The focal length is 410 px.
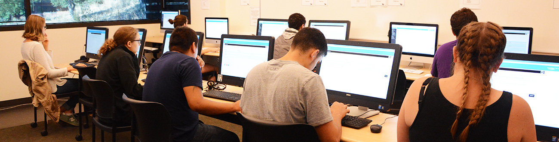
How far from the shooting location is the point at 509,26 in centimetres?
354

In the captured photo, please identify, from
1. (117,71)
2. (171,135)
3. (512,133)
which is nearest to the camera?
(512,133)

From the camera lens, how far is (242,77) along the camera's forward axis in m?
2.70

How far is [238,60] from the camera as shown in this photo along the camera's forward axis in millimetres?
2703

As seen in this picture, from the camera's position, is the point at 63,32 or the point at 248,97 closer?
the point at 248,97

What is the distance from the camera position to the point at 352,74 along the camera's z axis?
211 centimetres

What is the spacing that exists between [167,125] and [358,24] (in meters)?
3.19

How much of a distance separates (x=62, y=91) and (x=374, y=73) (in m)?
3.23

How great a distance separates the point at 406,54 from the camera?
3887 millimetres

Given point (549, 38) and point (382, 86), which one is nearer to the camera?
point (382, 86)

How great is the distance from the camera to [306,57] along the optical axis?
1.77 metres

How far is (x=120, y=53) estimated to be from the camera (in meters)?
2.93

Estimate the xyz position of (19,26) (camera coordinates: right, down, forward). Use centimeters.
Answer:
(-320, -55, 502)

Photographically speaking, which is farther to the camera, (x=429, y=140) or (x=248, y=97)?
(x=248, y=97)

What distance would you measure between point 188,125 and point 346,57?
3.11ft

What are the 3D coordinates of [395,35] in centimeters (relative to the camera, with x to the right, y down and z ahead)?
(113, -34, 396)

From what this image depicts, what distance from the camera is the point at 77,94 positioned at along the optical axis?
4.10 metres

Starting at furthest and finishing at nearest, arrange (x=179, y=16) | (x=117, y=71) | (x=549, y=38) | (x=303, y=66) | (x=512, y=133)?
(x=179, y=16), (x=549, y=38), (x=117, y=71), (x=303, y=66), (x=512, y=133)

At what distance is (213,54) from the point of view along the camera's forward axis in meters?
5.19

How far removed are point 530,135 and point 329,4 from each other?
380 centimetres

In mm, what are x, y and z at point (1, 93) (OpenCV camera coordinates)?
(-3376, 274, 4941)

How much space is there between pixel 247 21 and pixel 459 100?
4717mm

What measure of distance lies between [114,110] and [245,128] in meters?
1.44
